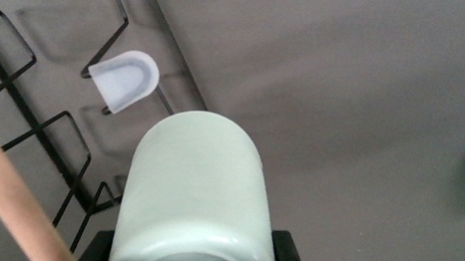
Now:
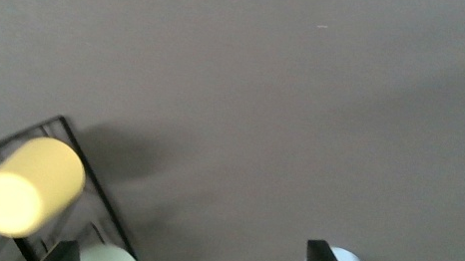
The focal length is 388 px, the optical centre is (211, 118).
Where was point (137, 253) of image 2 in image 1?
hidden
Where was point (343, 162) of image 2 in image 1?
out of view
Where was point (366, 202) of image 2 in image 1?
out of view
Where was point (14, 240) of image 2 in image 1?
[22, 115]
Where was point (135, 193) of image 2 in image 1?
[219, 25]
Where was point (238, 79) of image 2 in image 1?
out of view
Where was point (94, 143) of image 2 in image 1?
out of view
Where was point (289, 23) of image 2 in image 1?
out of view
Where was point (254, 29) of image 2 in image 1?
out of view
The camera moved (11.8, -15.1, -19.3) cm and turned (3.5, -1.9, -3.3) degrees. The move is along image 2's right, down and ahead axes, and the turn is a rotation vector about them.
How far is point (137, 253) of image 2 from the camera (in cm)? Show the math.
Same point in image 1: hidden, so can't triangulate
Depth by eye ~ 52.2 cm
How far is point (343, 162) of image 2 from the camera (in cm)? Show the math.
Same point in image 1: out of view, so can't triangulate
Depth by eye ~ 49.5 cm
